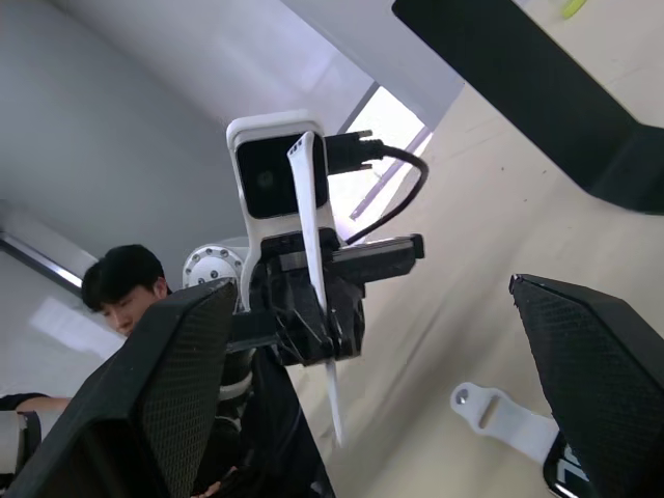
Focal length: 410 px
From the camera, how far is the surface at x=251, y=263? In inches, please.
About 8.2 inches.

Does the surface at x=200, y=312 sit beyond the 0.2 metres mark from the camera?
No.

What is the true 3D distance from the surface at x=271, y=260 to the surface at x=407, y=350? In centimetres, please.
About 19.2 centimetres.

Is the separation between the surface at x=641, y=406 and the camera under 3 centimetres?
No.

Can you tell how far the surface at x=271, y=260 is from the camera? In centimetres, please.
About 20.4 centimetres.

